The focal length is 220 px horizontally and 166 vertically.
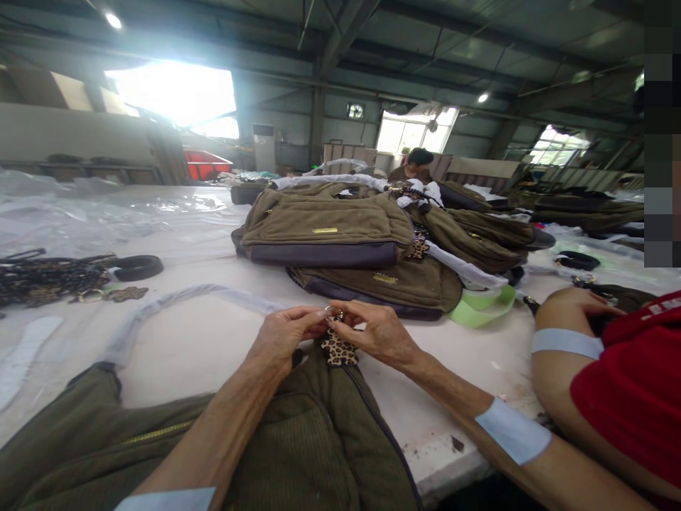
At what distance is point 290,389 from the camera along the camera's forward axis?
25.0 cm

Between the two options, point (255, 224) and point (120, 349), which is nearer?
point (120, 349)

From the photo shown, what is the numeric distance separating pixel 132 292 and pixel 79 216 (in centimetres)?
52.5

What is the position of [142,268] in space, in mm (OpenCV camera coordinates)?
(-439, 37, 470)

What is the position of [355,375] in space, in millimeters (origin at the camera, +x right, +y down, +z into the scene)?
(17, 185, 260)

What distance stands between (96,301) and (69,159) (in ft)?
8.528

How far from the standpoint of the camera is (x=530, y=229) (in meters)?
0.459

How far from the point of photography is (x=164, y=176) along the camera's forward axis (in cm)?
196.4

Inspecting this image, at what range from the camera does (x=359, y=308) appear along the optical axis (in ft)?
0.943

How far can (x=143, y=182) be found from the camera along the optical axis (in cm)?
180.4

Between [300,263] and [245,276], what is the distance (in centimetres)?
19.7

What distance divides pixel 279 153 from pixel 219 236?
686.5 centimetres

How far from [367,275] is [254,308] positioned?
21.4 centimetres

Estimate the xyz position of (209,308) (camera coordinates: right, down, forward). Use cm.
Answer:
(-22.9, 12.3, 37.7)

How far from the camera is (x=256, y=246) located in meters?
0.397

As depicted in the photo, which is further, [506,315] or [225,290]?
[506,315]

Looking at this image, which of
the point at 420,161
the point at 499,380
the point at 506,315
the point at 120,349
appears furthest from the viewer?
the point at 420,161

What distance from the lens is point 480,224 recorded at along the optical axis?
49.7 cm

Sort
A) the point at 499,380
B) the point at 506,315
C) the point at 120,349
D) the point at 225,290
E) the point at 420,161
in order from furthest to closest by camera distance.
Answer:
the point at 420,161
the point at 506,315
the point at 225,290
the point at 499,380
the point at 120,349

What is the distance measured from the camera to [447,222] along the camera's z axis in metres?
0.481

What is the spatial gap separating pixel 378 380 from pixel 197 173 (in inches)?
222.90

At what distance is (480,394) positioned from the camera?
0.240m

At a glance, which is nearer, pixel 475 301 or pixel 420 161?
pixel 475 301
